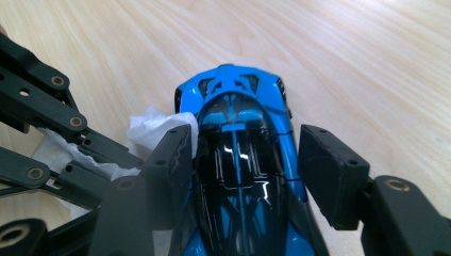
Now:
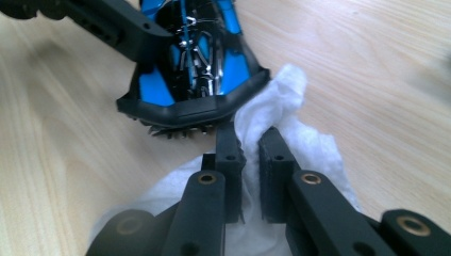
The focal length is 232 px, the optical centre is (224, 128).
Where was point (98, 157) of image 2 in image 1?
out of view
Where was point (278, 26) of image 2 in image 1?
hidden
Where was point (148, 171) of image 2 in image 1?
out of view
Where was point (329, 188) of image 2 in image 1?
on the gripper
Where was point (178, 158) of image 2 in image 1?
out of view
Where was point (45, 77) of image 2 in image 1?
hidden
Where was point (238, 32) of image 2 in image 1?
[303, 196]
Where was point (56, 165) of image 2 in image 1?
out of view
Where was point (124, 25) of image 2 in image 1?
moved
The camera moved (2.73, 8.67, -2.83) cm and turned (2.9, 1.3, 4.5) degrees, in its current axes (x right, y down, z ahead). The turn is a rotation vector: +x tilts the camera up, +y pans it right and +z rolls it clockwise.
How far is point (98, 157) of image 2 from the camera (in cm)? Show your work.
Match in image 1: out of view, so can't triangulate
Depth: about 12.4 cm
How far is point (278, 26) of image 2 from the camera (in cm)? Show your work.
Match in image 1: hidden, so can't triangulate
Depth: about 16.9 cm
